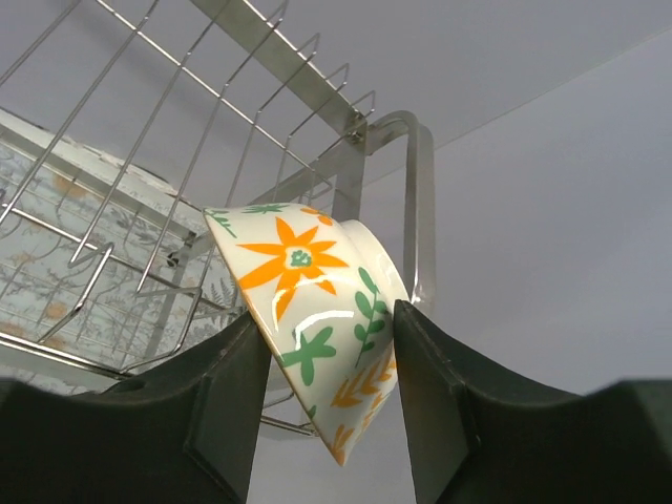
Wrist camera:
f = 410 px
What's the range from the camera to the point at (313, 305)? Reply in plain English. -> The camera depth at the point at (313, 305) is 127 mm.
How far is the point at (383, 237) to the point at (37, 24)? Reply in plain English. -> Straight-line distance, the point at (383, 237) to the point at (37, 24): 426 mm.
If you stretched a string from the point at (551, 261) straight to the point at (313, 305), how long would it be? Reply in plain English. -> The distance separating the point at (551, 261) and the point at (313, 305) is roughly 290 mm.
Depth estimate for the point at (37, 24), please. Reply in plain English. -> The distance from the camera to the point at (37, 24) is 408 mm.
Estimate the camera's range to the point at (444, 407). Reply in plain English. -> From the lens, the point at (444, 407) is about 76 mm away.
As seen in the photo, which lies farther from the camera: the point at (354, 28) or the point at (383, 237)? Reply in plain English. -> Between the point at (354, 28) and the point at (383, 237), the more distant from the lens is the point at (383, 237).
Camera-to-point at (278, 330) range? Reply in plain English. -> Measured from the camera, the point at (278, 330) is 121 mm away.
